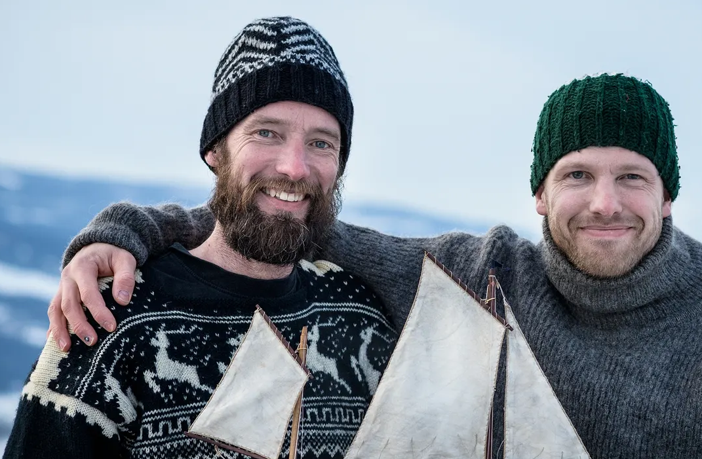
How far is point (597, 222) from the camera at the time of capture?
5235mm

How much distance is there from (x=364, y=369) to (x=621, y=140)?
1.83m

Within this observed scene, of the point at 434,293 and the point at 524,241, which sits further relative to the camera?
the point at 524,241

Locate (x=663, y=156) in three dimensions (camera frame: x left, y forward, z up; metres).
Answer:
(-1.65, 5.35, 0.39)

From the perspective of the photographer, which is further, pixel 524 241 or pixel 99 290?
pixel 524 241

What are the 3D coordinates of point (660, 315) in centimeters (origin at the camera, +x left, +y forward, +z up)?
(-166, 539, -46)

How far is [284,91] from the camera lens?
17.7 feet

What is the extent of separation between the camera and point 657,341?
531cm

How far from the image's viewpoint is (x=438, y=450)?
4.71 meters

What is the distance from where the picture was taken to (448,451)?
472cm

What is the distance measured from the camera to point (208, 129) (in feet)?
18.9

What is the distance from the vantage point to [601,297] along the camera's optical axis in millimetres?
5385

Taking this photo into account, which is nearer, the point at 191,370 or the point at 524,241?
the point at 191,370

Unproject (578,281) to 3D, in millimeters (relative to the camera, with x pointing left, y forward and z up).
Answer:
(-1220, 5431, -277)

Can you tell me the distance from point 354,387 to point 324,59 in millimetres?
1757

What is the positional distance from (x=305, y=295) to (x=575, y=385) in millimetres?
1523

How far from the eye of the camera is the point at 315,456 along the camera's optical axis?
16.9 ft

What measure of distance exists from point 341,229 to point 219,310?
3.97 ft

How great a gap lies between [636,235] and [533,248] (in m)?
0.94

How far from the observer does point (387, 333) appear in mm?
5804

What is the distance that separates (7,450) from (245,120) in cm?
199
